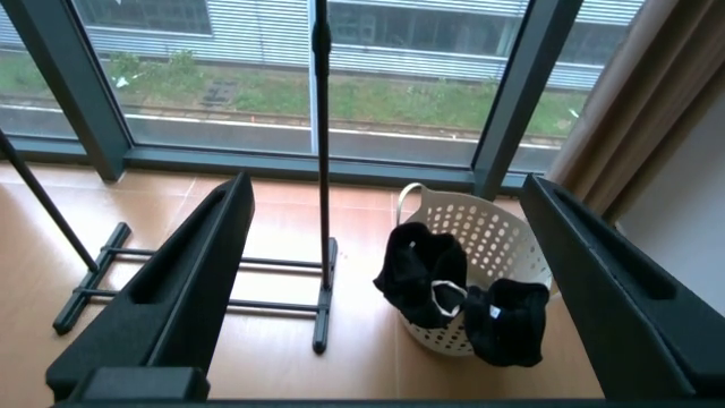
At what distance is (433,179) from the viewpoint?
1.502 meters

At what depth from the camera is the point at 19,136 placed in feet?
4.903

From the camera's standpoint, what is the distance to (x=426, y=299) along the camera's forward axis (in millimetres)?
825
